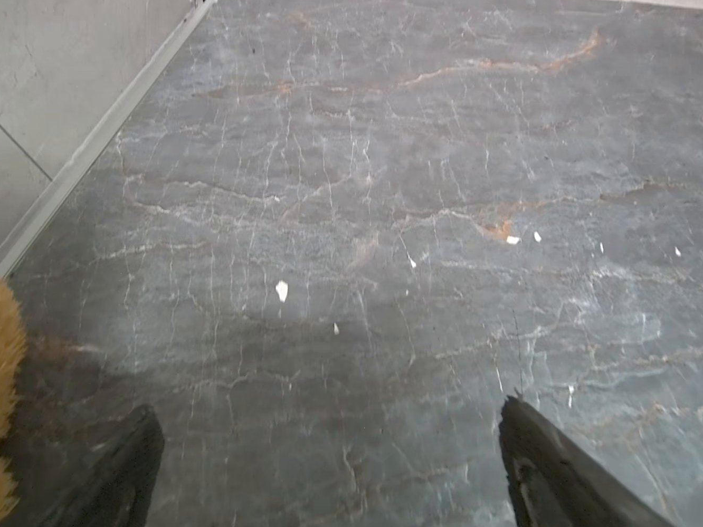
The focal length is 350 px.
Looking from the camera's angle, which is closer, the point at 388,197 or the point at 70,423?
the point at 70,423

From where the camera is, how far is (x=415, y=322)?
180 mm

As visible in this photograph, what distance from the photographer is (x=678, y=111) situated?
10.10 inches

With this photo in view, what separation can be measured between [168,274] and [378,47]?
0.782 feet

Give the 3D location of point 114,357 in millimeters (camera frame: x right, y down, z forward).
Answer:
(-115, 42, 169)

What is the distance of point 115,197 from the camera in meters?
0.214

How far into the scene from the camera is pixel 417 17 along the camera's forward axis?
0.314 metres

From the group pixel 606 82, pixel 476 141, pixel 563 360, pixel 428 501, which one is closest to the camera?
pixel 428 501

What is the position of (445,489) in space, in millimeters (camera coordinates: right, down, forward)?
(36, 83, 149)

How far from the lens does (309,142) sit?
0.236m

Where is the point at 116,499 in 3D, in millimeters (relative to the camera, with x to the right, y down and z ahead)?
(-52, 48, 79)

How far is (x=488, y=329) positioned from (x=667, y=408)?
0.076 metres

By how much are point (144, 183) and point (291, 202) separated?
98mm

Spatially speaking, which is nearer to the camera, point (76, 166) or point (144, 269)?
point (144, 269)

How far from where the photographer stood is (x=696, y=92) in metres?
0.266

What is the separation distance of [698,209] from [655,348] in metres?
0.097

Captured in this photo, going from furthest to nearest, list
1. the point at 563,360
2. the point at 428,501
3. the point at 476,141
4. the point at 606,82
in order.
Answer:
the point at 606,82
the point at 476,141
the point at 563,360
the point at 428,501

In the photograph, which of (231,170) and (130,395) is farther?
(231,170)

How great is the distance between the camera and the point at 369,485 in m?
0.149

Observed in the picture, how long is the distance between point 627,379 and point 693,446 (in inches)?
1.14

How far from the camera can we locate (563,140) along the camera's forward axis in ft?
0.788

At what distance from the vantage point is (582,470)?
77 mm

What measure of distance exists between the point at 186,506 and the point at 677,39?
1.501 ft
